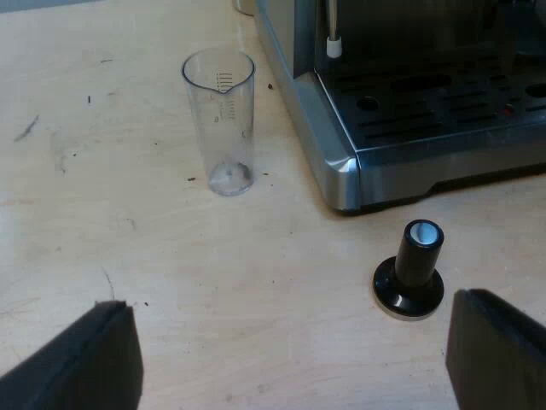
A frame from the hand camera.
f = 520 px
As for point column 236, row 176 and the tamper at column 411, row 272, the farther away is point column 236, row 176.
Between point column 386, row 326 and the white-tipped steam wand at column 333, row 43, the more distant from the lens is the white-tipped steam wand at column 333, row 43.
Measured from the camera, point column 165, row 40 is 61cm away.
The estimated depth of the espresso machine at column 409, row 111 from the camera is 43cm.
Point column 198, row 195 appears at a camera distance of 45cm.
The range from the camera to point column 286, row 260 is 40cm.
